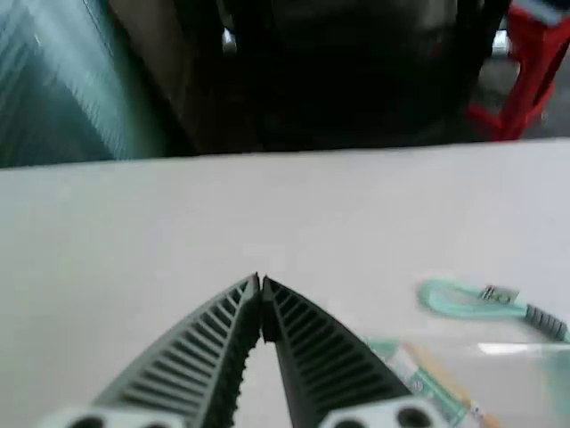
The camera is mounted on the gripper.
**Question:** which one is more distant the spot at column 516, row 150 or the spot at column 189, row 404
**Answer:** The spot at column 516, row 150 is further.

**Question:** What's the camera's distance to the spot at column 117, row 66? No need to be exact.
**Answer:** It's about 98 centimetres away.

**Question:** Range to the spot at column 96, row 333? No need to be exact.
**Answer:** Its depth is about 40 centimetres.

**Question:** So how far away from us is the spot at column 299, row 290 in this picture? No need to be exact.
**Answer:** 41 centimetres from the camera.

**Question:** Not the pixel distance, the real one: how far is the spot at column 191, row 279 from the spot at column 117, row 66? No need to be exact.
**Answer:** roughly 77 centimetres

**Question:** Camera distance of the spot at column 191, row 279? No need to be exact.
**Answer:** I'd estimate 42 centimetres.

